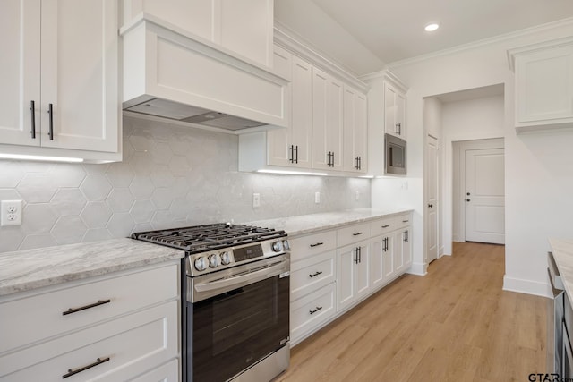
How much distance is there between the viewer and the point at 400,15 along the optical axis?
10.7 ft

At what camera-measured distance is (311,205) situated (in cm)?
345

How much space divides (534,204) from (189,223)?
12.4 ft

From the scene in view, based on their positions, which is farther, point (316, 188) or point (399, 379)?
point (316, 188)

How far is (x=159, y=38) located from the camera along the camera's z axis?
5.05 ft

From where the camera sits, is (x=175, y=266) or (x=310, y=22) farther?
(x=310, y=22)

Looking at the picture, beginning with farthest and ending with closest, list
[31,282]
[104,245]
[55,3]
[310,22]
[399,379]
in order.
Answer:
1. [310,22]
2. [399,379]
3. [104,245]
4. [55,3]
5. [31,282]

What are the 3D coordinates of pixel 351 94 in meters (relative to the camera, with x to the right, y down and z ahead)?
(0.75, -1.12, 3.63)

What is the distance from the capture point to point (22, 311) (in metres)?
1.08

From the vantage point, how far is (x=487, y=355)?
231 cm

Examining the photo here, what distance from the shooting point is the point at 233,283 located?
66.2 inches

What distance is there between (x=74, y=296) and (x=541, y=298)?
4.35 m

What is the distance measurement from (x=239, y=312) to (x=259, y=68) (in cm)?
150

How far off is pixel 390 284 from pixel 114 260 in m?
3.41

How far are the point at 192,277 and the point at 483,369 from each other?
2.07 metres

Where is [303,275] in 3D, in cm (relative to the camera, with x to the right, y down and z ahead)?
(13, 64, 235)

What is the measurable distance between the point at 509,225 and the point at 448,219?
74.6 inches

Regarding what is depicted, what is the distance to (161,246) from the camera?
1.66 metres

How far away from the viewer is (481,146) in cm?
656

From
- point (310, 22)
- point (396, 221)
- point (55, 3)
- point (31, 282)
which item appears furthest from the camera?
point (396, 221)

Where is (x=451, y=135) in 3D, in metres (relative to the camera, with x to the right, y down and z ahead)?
(2.97, -1.00, 5.63)

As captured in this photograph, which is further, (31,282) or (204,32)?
(204,32)

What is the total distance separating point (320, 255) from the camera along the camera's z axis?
8.23ft
